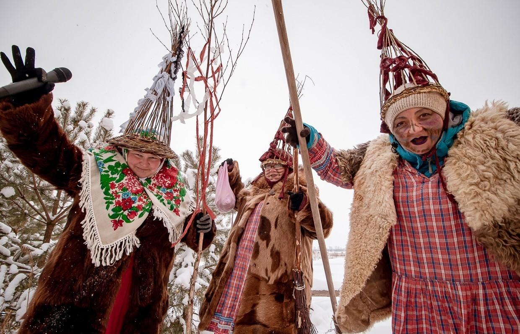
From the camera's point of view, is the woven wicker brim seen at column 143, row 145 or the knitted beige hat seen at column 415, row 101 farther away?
the woven wicker brim
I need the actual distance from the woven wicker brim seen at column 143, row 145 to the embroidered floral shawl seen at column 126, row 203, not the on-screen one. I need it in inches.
10.1 inches
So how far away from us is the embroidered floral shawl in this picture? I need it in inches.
44.9 inches
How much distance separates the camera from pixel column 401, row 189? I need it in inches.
37.6 inches
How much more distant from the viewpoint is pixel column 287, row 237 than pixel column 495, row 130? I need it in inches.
25.7 inches
